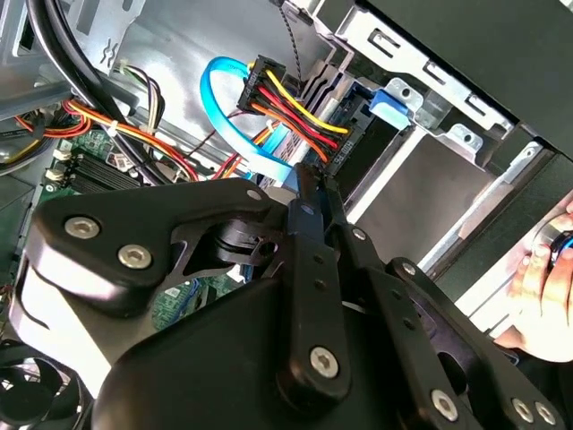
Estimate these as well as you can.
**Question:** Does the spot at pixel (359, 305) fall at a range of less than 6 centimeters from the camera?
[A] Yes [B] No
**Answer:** [B] No

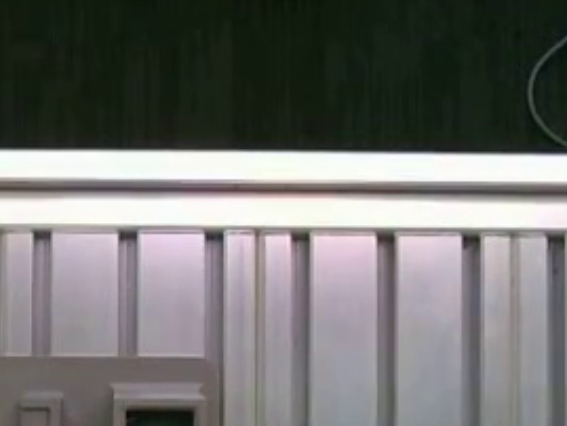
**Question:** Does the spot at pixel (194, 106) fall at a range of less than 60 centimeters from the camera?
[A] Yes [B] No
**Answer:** [B] No

